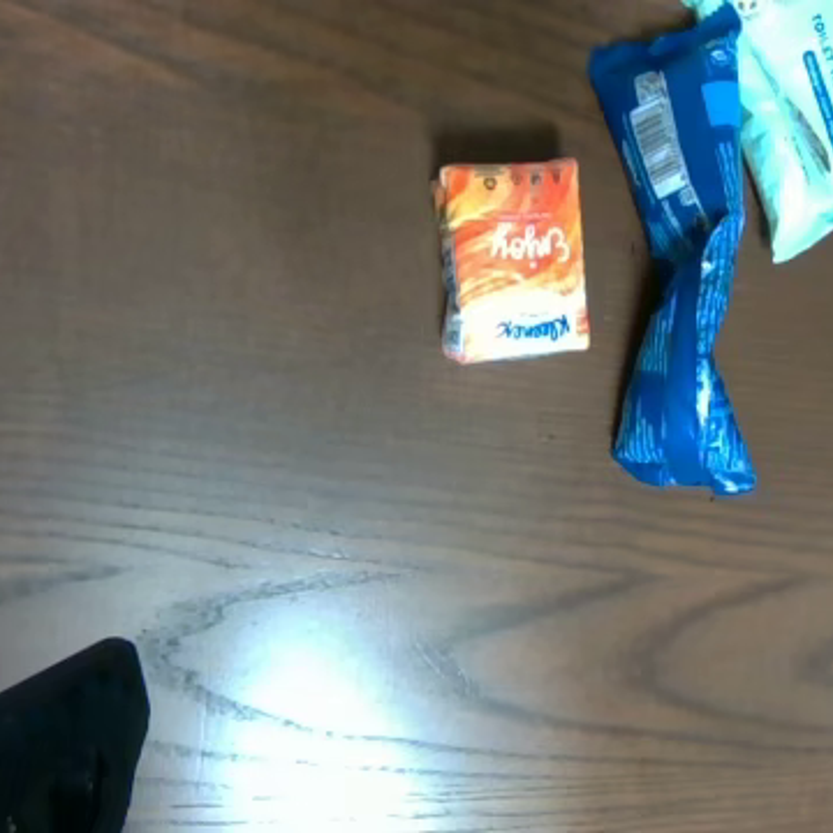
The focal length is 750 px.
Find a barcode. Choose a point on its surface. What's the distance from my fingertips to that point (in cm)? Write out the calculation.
Where the fingertips would meet: pixel (491, 684), depth ≈ 9.5 cm
Barcode: pixel (655, 130), depth ≈ 29.1 cm
Forward = object depth - fingertip depth = 29.1 - 9.5 = 19.6 cm
Right of the fingertips ≈ 6.2 cm
Down from the fingertips ≈ -14.5 cm
Straight-line distance = √(forward² + right² + down²) = √(19.6² + 6.2² + (-14.5)²) = 25.2 cm
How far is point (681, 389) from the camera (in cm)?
29.4
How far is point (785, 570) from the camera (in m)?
0.368
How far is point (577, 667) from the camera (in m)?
0.345
